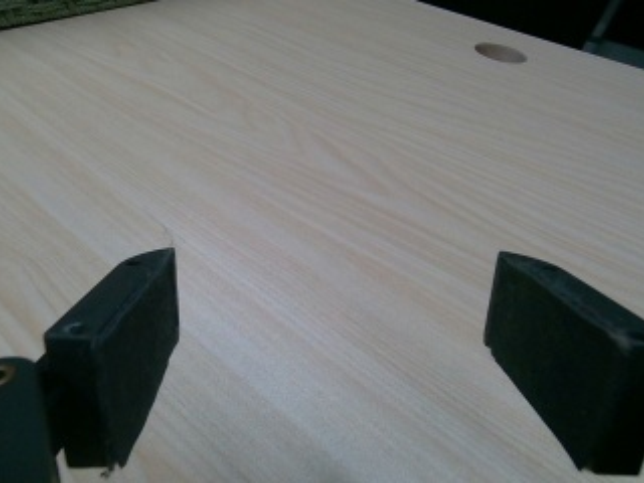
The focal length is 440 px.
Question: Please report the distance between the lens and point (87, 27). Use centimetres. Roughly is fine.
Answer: Around 35 centimetres.

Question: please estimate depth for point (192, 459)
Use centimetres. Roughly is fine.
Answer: Around 13 centimetres.

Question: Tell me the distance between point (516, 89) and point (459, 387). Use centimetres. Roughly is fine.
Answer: Around 29 centimetres.

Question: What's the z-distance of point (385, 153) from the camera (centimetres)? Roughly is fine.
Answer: Around 27 centimetres.

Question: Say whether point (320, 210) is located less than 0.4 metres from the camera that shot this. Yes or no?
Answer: Yes.

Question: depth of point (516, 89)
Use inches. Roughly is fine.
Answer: Around 15 inches.

